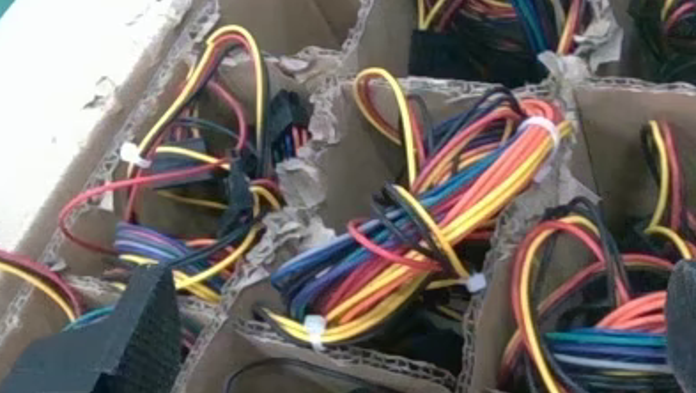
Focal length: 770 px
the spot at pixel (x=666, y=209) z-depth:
210 millimeters.
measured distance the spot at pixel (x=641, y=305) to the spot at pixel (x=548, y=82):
86 millimeters.
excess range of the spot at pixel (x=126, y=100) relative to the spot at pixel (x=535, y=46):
48 millimeters.
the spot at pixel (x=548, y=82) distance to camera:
235 millimeters.
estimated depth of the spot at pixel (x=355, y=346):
211 millimeters.
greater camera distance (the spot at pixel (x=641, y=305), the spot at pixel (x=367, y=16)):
The spot at pixel (x=367, y=16).
